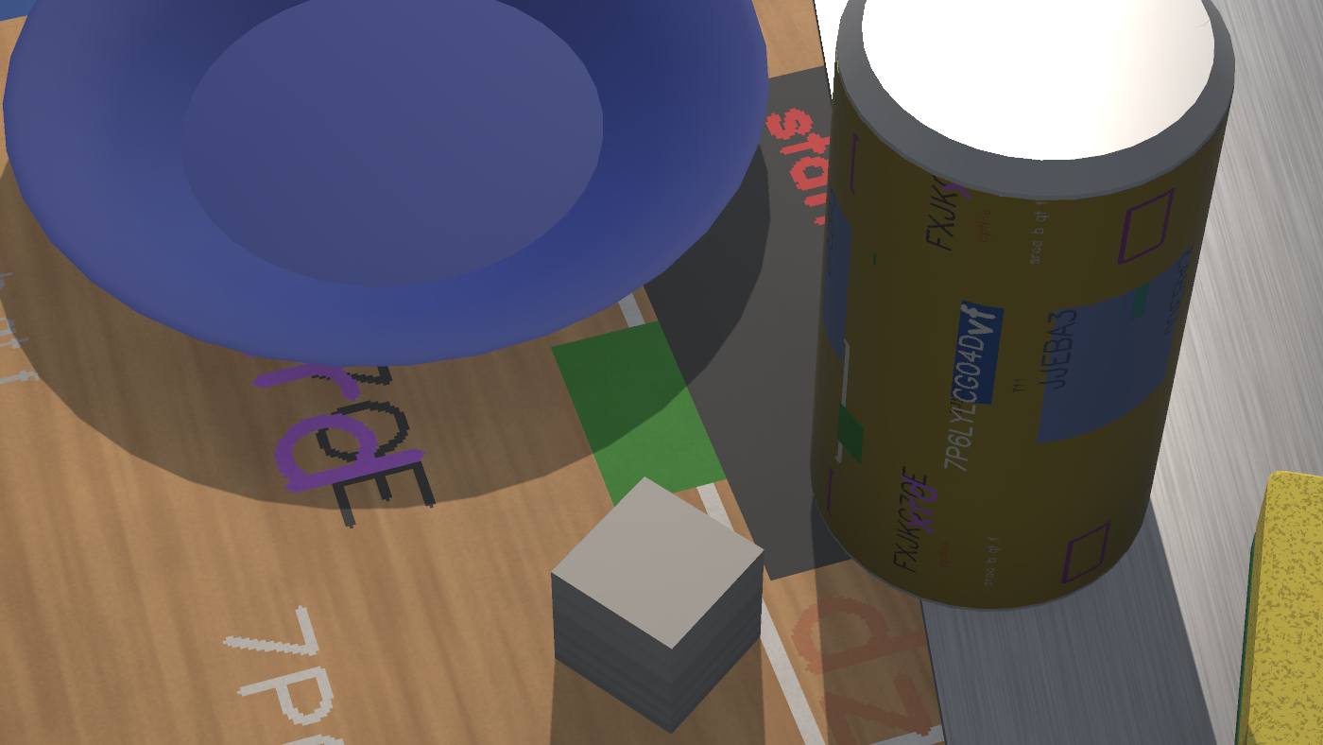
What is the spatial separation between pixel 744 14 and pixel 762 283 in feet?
0.206

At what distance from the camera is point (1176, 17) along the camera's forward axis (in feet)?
1.637

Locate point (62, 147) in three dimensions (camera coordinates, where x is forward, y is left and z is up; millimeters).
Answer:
(630, 125, 47)

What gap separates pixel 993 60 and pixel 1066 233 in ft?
0.103

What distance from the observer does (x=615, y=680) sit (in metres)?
0.557

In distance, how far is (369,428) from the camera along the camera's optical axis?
602 millimetres

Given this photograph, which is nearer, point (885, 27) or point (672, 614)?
point (885, 27)

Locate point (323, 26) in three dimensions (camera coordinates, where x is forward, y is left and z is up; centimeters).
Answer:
(67.1, 7.5, 7.7)

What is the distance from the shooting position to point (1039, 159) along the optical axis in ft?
1.568

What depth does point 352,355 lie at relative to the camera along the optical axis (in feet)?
1.930

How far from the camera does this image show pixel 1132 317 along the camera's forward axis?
0.509m

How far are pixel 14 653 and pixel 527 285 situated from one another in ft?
0.415

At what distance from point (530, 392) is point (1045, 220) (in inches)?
6.15

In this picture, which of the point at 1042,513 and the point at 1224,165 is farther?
the point at 1224,165

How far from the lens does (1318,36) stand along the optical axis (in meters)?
0.671

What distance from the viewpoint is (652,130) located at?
25.30 inches
